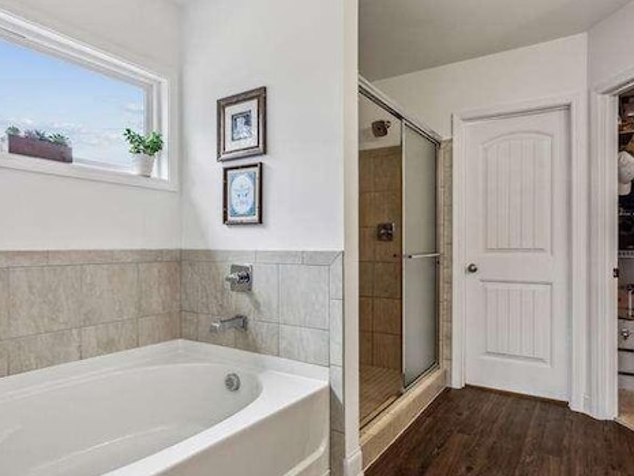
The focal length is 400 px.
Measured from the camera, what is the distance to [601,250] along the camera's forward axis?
97.4 inches

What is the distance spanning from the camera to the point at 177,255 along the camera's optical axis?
239cm

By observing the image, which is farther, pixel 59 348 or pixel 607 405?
pixel 607 405

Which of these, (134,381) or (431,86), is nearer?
(134,381)

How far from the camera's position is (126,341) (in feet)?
6.85

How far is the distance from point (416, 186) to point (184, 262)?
1605 mm

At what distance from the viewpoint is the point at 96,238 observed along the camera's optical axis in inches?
78.9

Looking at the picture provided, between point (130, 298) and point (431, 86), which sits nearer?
point (130, 298)

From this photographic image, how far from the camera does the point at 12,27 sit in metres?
1.82

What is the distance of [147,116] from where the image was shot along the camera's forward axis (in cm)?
241

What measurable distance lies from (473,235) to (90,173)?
2.54 meters

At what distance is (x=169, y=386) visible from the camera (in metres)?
2.00

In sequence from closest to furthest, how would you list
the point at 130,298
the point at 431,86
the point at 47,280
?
the point at 47,280, the point at 130,298, the point at 431,86

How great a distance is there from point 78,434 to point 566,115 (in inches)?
132

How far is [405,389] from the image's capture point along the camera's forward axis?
2479 mm

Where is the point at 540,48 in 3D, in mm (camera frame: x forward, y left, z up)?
(2816, -1549, 1307)

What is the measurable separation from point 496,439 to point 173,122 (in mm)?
2589

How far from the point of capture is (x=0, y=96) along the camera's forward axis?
5.96 ft

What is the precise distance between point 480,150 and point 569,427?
1.94 meters

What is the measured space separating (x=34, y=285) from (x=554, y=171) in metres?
3.11

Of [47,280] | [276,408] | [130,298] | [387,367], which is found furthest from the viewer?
[387,367]

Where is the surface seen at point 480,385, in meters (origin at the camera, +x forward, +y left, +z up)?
(2.96, -1.24, -1.11)

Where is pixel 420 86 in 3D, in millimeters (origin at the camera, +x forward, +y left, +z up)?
(3250, -830, 1205)
